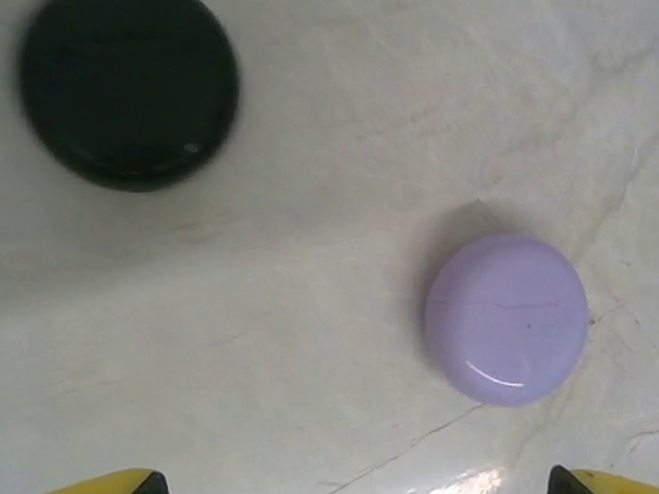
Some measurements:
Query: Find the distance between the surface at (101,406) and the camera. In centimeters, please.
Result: 15.3
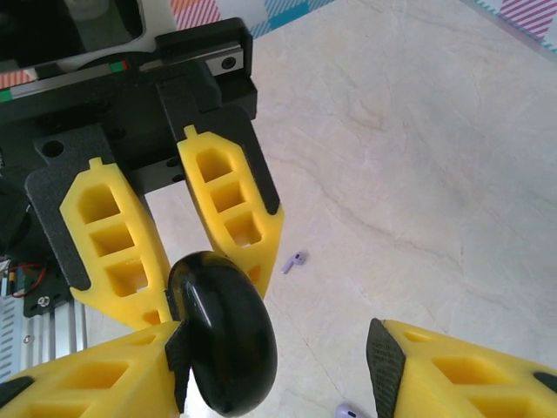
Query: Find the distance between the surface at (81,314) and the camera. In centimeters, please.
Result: 44.4
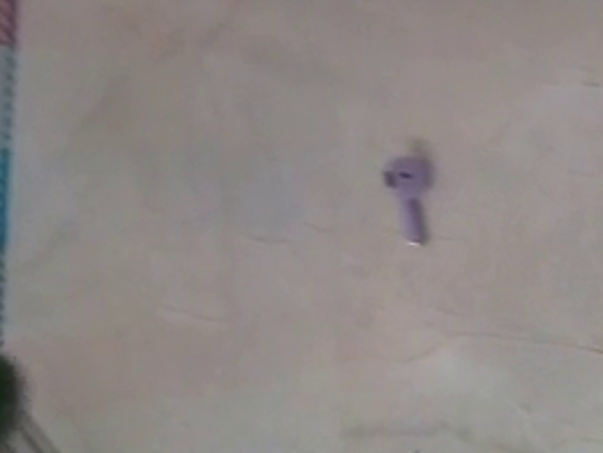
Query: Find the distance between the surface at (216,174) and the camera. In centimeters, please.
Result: 45.0
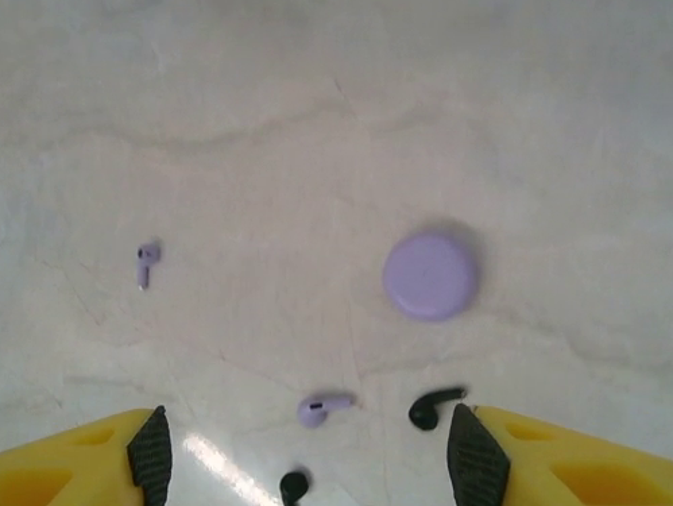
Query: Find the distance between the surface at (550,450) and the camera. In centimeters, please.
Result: 7.4
